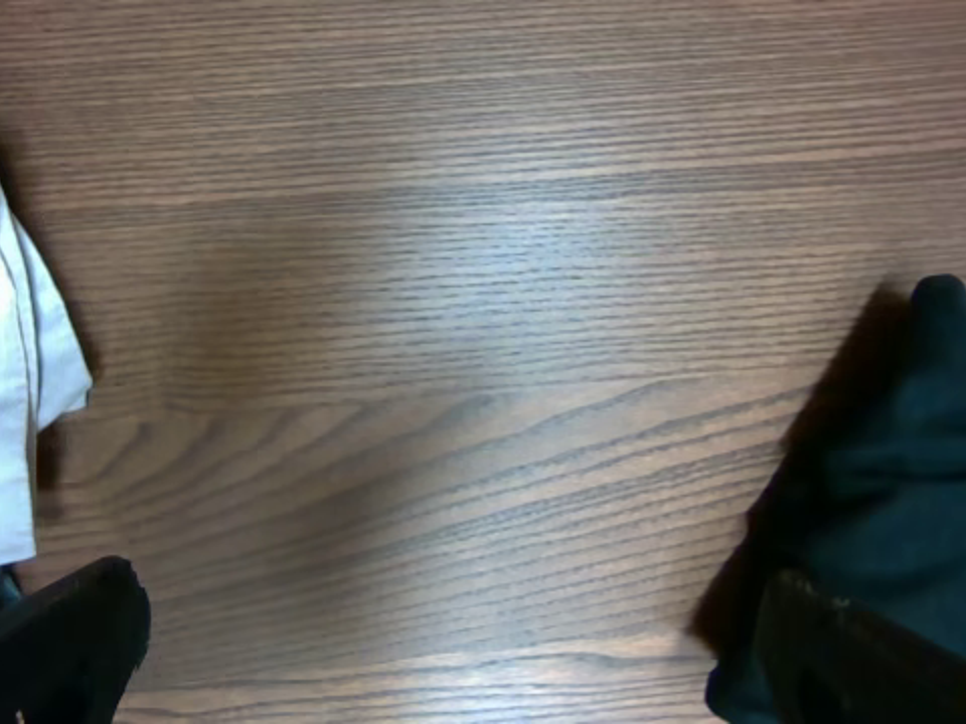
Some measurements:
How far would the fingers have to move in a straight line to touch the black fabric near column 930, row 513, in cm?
28.1
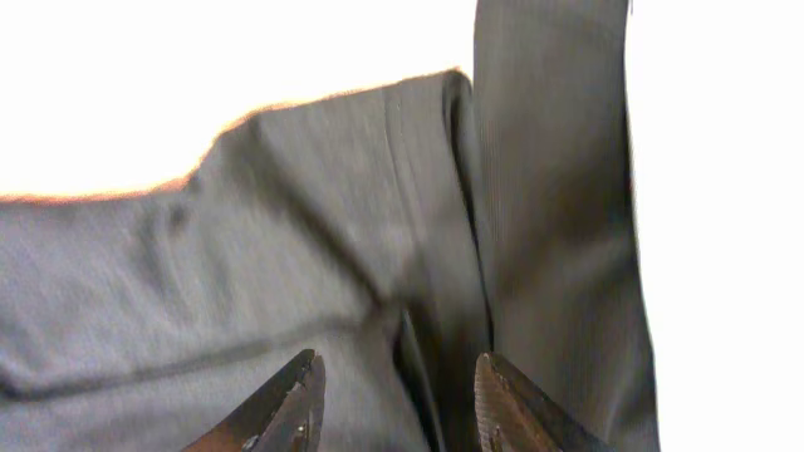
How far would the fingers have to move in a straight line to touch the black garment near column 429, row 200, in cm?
6.2
